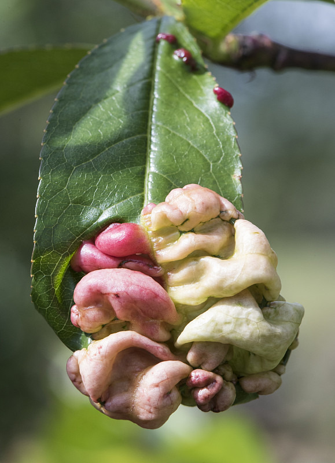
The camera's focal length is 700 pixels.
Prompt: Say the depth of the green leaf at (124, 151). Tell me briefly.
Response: 121 mm from the camera.

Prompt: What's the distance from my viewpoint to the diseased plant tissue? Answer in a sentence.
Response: That's 108 mm.

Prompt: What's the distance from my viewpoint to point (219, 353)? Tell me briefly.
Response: Roughly 105 mm from the viewpoint.

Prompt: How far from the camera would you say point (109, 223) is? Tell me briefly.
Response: Depth: 113 mm.

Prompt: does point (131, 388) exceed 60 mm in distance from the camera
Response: yes

